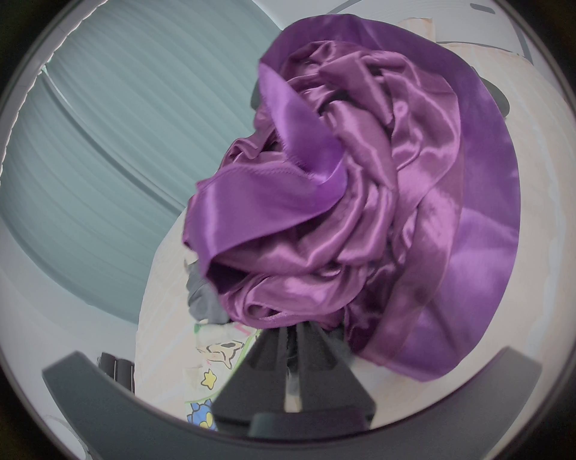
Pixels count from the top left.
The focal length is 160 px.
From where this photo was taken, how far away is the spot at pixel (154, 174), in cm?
89.6 centimetres.
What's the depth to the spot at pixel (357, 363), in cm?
6.8 centimetres.
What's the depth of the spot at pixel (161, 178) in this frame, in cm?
93.6 centimetres.
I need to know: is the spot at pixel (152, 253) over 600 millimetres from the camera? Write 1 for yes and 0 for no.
1
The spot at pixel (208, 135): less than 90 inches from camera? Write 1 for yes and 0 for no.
1
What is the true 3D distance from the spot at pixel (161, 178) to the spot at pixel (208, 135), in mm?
489 millimetres.
